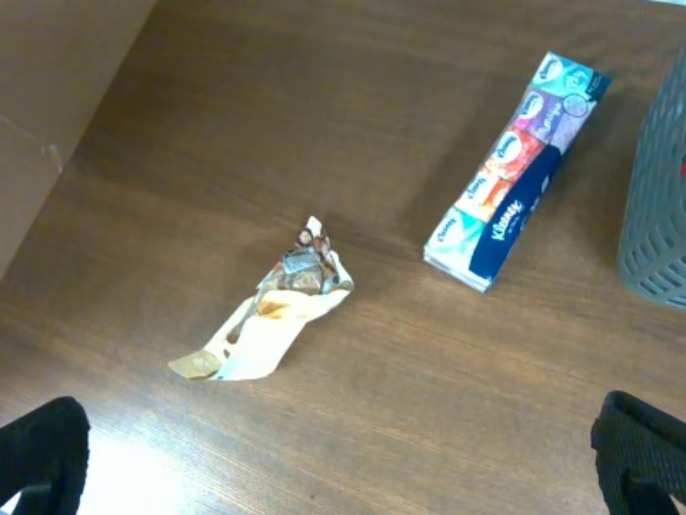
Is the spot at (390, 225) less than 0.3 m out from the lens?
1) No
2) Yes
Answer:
1
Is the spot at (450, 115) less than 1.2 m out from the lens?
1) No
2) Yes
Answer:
2
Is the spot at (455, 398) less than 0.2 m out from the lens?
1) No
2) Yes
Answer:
1
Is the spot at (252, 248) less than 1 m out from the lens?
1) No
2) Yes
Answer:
2
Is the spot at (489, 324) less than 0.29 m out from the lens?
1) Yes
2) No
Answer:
2
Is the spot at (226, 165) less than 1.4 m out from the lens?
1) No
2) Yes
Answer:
2
